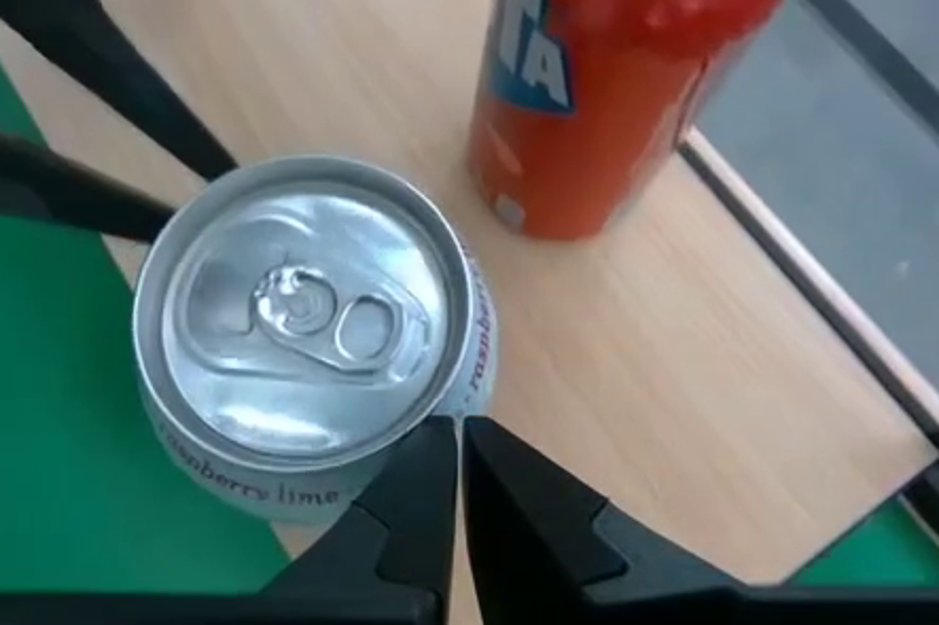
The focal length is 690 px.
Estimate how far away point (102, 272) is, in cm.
29.2
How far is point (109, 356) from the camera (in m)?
0.281
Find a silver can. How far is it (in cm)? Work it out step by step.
Pixel: (314, 310)
Opposite edges: (159, 432), (447, 226)
Size in pixels = √((447 − 159)² + (432 − 226)²) = 354 px
Physical size ≈ 5.8 cm
Depth = focal length × physical size ÷ size in pixels = 690 × 5.8 ÷ 354 = 11.3 cm
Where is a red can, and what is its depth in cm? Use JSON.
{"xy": [622, 32], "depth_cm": 14.7}
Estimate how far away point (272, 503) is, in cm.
11.2
